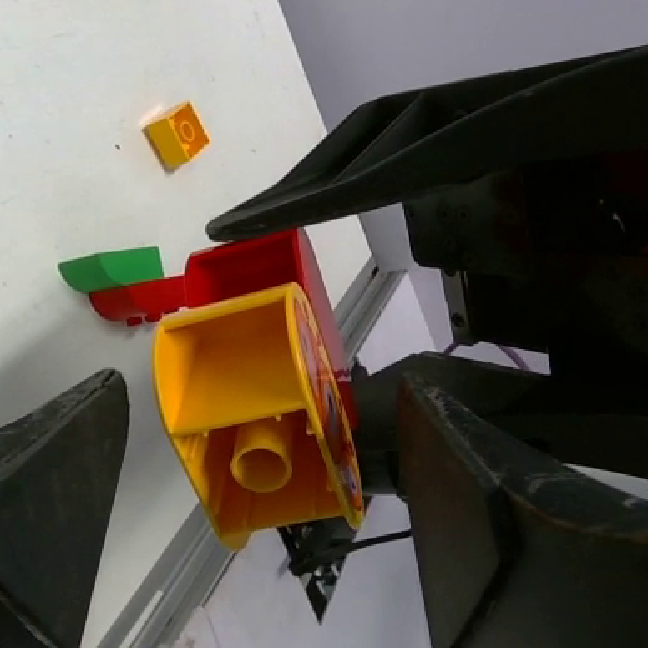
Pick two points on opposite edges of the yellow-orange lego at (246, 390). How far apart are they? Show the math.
Physical span ≈ 5.4 cm
Edge pixels: (222, 301), (283, 525)
Span in pixels = √((283 − 222)² + (525 − 301)²) = 232 px
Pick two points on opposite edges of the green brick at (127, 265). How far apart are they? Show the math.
Physical span ≈ 5.4 cm
Edge pixels: (66, 279), (161, 258)
Span in pixels = √((161 − 66)² + (279 − 258)²) = 97 px
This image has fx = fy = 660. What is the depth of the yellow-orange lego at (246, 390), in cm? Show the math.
Depth = focal length × physical span / span in pixels = 660 × 5.4 / 232 = 15.4 cm
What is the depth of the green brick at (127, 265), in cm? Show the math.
Depth = focal length × physical span / span in pixels = 660 × 5.4 / 97 = 36.7 cm
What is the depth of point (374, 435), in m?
0.195
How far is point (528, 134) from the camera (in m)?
0.157
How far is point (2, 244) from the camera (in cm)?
32.9
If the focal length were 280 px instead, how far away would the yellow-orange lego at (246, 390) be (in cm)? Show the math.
Depth = focal length × physical span / span in pixels = 280 × 5.4 / 232 = 6.5 cm
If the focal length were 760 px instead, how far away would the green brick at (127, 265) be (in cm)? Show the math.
Depth = focal length × physical span / span in pixels = 760 × 5.4 / 97 = 42.3 cm
